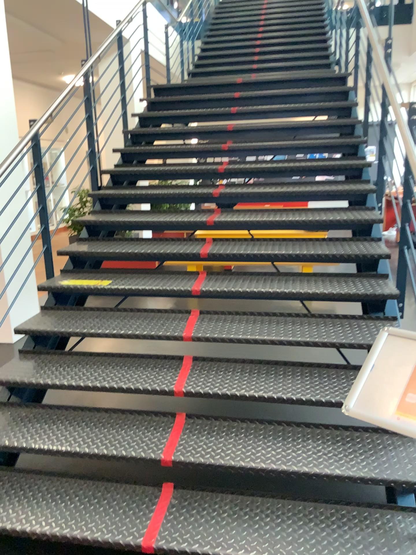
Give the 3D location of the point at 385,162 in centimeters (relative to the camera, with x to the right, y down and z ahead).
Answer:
(129, -79, 334)

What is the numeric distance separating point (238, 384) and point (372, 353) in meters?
1.05

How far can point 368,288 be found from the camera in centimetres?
264

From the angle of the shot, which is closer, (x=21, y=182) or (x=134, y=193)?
(x=134, y=193)

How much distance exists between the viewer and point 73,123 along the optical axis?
3.47 m

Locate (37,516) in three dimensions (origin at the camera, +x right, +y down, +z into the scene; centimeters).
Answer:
(-70, 100, 189)

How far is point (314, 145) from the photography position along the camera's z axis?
12.9ft

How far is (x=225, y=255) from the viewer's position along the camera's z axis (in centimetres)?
298

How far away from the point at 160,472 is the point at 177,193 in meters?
2.02

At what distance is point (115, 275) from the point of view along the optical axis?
10.0 ft

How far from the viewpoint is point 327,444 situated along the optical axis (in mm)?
2049

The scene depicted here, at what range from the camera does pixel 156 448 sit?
6.72 ft

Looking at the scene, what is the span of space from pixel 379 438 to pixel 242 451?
2.14ft

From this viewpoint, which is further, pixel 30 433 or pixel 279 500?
pixel 30 433

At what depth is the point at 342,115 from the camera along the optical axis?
4098mm

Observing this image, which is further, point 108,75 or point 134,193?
point 108,75

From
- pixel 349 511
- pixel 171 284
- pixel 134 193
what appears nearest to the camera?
pixel 349 511

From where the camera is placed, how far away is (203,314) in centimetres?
264

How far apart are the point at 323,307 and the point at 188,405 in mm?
930

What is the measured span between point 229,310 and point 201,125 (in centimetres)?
236

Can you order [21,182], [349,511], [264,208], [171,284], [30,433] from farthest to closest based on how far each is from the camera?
[21,182], [264,208], [171,284], [30,433], [349,511]

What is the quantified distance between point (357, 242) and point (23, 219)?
291 centimetres

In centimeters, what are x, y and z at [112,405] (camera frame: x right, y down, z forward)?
(-49, 69, 237)
